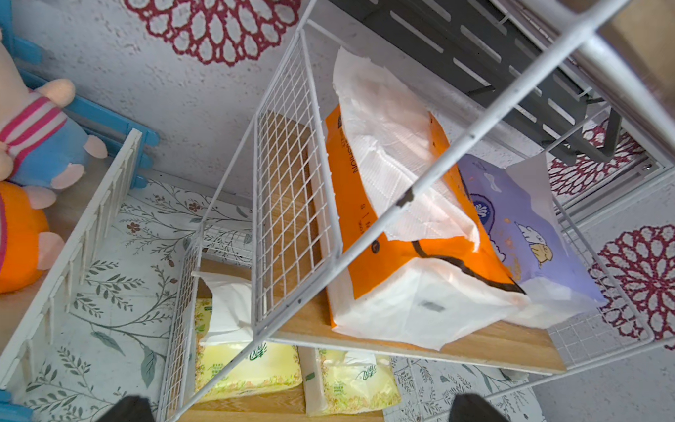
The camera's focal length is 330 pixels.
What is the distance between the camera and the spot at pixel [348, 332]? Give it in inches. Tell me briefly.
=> 7.4 inches, roughly.
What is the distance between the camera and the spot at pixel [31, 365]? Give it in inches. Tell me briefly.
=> 9.9 inches, roughly.
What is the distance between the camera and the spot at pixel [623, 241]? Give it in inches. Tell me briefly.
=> 28.8 inches, roughly.
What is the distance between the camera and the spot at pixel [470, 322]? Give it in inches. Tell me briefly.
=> 7.7 inches, roughly.
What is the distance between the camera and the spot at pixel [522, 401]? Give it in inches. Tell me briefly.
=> 27.8 inches, roughly.
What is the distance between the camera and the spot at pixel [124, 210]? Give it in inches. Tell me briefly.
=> 16.6 inches, roughly.
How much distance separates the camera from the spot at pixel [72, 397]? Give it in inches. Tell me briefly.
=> About 11.2 inches.
